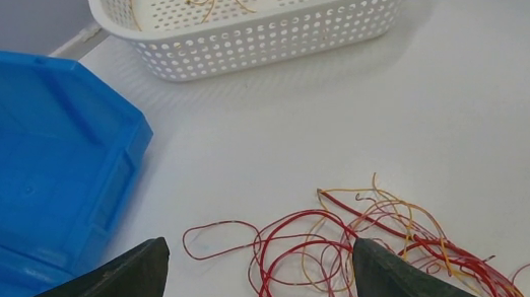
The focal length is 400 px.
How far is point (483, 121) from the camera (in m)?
0.40
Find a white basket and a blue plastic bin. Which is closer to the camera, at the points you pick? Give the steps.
White basket: pixel (320, 1), depth ≈ 36.3 cm
Blue plastic bin: pixel (47, 145), depth ≈ 41.0 cm
Comparison: 36.3 < 41.0
Closer: white basket
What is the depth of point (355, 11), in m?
0.39
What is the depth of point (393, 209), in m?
0.36
